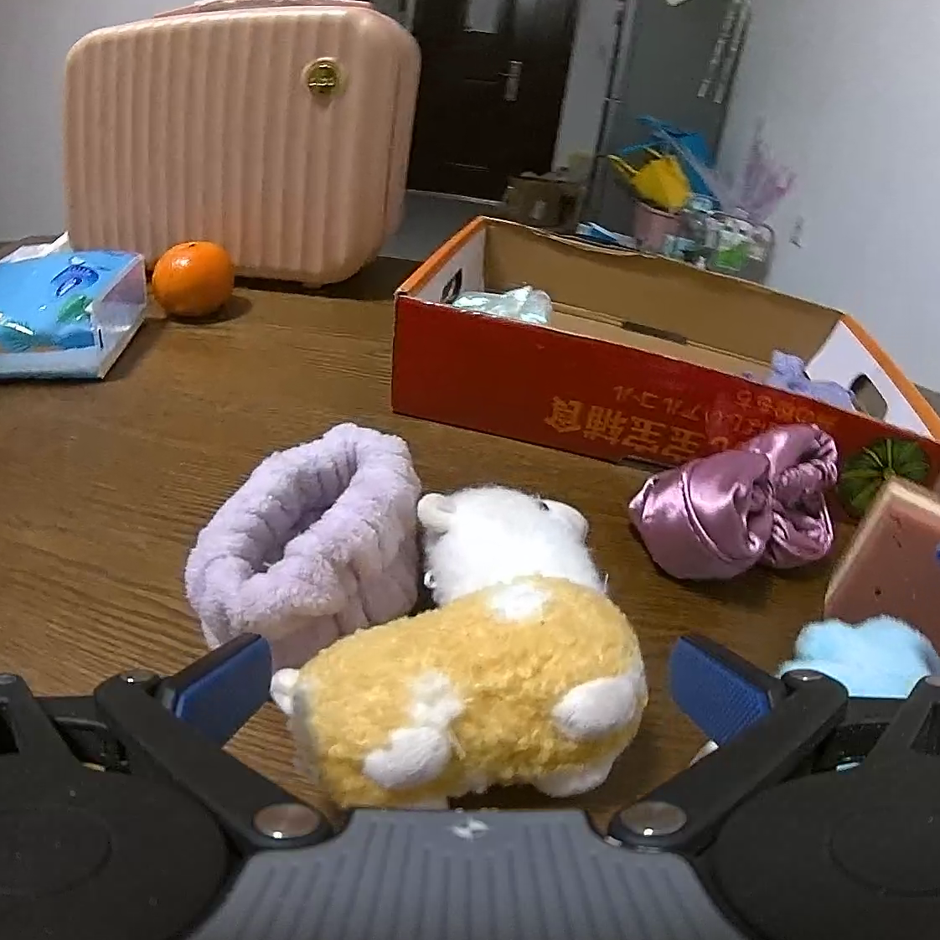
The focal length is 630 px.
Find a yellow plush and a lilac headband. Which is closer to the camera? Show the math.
Yellow plush: pixel (467, 703), depth ≈ 15.3 cm
Lilac headband: pixel (301, 553), depth ≈ 18.3 cm
Depths: 15.3 < 18.3
Answer: yellow plush
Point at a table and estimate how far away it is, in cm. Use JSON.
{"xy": [56, 494], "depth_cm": 25.8}
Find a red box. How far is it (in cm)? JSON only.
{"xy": [593, 385], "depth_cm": 31.5}
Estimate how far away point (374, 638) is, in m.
0.166
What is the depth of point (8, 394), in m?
0.320
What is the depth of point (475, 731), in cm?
15.2
